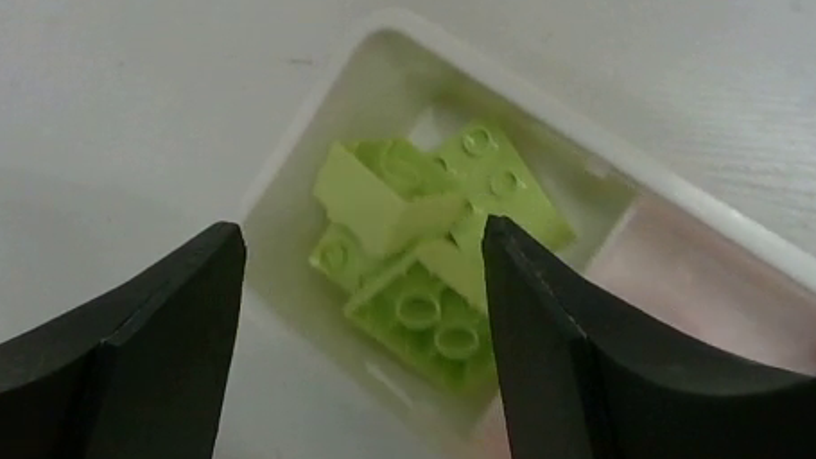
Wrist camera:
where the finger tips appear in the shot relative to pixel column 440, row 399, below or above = above
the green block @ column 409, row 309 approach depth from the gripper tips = 1.5 centimeters
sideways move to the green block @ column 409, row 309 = right by 1.2 centimeters
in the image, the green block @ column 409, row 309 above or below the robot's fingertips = below
